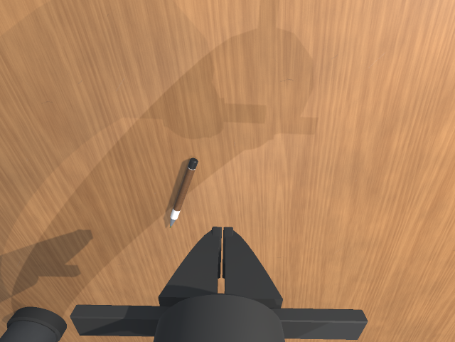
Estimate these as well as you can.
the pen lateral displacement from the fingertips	left by 5 cm
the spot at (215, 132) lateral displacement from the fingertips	left by 1 cm
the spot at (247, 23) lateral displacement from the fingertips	right by 2 cm
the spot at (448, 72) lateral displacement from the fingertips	right by 20 cm
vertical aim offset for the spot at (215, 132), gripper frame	up by 3 cm
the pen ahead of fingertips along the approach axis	10 cm
